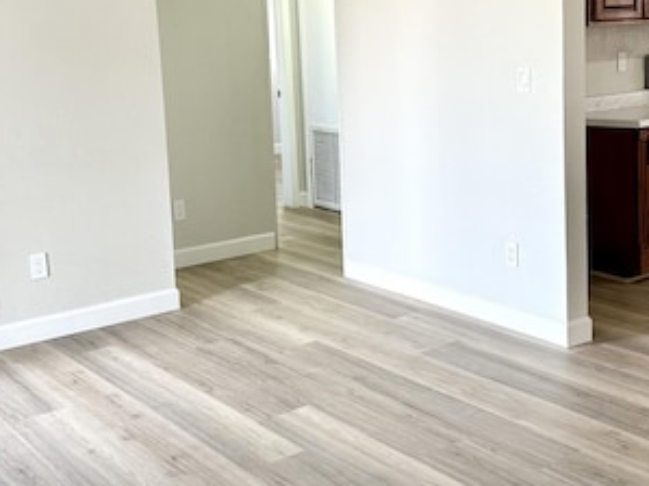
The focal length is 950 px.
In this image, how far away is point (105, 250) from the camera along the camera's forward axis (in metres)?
5.10

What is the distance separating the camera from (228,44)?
6172 millimetres

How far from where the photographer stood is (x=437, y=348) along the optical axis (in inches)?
178

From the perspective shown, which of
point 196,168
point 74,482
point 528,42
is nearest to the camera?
point 74,482

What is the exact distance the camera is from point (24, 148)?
475 cm

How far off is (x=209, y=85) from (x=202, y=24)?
39 centimetres

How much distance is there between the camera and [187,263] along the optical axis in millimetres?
6265

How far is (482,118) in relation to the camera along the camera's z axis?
4.63 metres

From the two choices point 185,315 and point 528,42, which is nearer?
point 528,42

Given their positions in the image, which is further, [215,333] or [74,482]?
[215,333]

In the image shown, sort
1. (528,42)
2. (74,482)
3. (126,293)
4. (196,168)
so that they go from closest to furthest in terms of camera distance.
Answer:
(74,482) < (528,42) < (126,293) < (196,168)

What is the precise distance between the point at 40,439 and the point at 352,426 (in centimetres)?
119

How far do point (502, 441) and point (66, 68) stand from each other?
2814 mm

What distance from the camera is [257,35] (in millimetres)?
6297

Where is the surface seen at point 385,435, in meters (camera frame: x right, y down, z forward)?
(0.23, 0.71, 3.62)

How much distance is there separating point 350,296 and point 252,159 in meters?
1.41

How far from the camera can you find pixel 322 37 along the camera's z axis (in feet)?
24.8

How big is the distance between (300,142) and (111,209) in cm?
308

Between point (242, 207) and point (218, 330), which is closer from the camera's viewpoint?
point (218, 330)

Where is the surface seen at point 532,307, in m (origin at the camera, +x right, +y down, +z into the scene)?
(1.00, 0.30, 4.56)

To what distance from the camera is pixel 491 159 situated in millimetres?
4626

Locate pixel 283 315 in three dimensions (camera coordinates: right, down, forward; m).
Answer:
(-0.21, 0.38, 5.15)

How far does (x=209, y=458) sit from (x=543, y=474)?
46.3 inches
